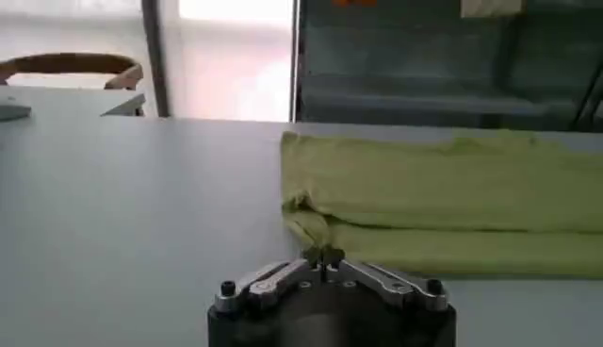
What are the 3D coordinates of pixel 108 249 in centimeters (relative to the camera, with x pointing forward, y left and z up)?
(23.6, 14.8, -5.5)

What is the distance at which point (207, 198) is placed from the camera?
309 mm

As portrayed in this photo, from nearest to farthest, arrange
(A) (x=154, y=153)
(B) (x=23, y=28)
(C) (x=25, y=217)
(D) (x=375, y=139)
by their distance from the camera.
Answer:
(C) (x=25, y=217), (A) (x=154, y=153), (D) (x=375, y=139), (B) (x=23, y=28)

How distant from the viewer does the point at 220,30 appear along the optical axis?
1500mm

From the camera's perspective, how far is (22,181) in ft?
1.054

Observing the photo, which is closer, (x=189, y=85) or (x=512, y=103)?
(x=512, y=103)

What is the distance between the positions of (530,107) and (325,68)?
80.4 centimetres

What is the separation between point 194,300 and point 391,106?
101.1 centimetres

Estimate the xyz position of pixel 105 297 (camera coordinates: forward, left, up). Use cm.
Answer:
(19.6, 12.6, -7.6)

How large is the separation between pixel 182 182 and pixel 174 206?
0.050 meters

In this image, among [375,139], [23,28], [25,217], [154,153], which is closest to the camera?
[25,217]

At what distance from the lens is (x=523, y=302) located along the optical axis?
0.208 meters

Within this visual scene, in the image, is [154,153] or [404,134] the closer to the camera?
[154,153]

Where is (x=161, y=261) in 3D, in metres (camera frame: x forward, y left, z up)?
(0.227, 0.103, -0.062)

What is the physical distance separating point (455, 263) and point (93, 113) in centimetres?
60.0

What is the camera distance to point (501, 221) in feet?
0.974

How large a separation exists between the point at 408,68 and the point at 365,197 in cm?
125.2

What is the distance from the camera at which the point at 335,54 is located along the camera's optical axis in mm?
1351

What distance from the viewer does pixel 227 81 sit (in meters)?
1.604

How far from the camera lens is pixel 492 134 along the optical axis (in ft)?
1.796

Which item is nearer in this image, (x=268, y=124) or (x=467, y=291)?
(x=467, y=291)

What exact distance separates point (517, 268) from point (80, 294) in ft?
1.019

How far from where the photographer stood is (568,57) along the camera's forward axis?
3.646 ft
